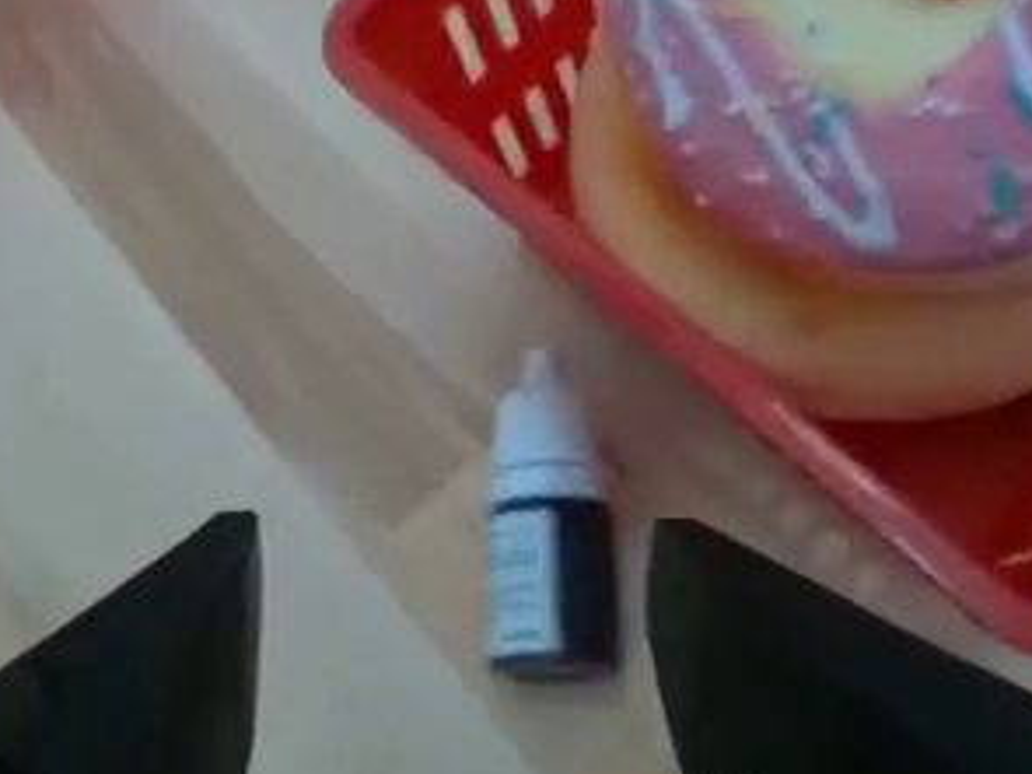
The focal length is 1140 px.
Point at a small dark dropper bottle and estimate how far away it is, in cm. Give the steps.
Pixel: (550, 565)
Endpoints: (484, 516), (610, 516)
Size in pixels = 610 - 484 = 126 px
Actual size ~ 1.8 cm
Depth = focal length * actual size / size in pixels = 1140 * 1.8 / 126 = 16.3 cm
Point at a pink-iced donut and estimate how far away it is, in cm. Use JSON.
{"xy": [967, 33], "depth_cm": 11.2}
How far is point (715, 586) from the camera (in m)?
0.089
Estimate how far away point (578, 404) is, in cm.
18.2
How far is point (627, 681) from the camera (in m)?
0.166
